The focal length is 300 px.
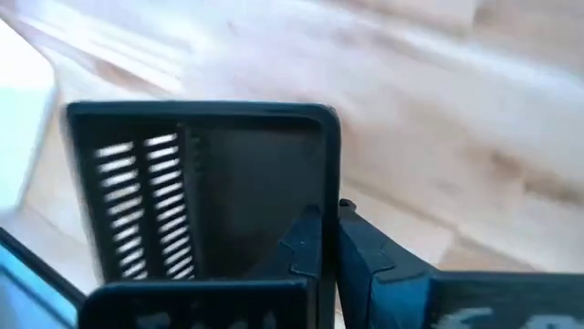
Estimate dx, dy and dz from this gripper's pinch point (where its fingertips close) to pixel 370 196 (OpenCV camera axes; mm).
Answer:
(34, 1, 71)

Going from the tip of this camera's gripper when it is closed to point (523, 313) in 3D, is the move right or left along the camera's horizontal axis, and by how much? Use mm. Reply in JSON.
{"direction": "right", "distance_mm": 17}

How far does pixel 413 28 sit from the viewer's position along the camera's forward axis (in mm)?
161

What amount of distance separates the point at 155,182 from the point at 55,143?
0.700 feet

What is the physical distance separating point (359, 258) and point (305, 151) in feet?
0.267

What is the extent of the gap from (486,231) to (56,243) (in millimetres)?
386

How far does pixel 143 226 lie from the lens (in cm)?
14.9

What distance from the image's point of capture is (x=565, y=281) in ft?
0.116

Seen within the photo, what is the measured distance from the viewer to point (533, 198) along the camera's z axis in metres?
0.150

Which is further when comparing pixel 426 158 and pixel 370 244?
pixel 426 158

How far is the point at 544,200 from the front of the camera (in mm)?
148

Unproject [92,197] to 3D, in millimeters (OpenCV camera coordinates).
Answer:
(-91, 14, 130)

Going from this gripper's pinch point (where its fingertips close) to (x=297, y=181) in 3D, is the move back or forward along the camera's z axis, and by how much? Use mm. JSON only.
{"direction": "forward", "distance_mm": 39}

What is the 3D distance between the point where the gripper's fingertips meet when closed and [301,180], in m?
0.041

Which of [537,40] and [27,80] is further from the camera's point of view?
[27,80]

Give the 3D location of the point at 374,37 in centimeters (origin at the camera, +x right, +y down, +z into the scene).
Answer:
(4.4, -7.2, 16.8)

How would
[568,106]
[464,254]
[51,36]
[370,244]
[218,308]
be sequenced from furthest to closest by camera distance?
[51,36] > [464,254] > [568,106] > [370,244] > [218,308]

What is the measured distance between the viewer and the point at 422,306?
1.66 inches

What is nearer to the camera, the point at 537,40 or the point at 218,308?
the point at 218,308

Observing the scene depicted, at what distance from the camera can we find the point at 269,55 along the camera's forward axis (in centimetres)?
19.3

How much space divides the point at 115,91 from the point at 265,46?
0.144 m

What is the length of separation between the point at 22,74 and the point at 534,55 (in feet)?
1.372

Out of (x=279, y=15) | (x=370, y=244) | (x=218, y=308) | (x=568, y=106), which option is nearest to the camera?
(x=218, y=308)

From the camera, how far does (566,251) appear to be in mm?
148

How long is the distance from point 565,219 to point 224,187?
175 millimetres

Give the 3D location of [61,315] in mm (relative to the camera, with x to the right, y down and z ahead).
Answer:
(-257, 163, 319)

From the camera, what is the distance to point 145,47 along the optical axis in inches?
9.06
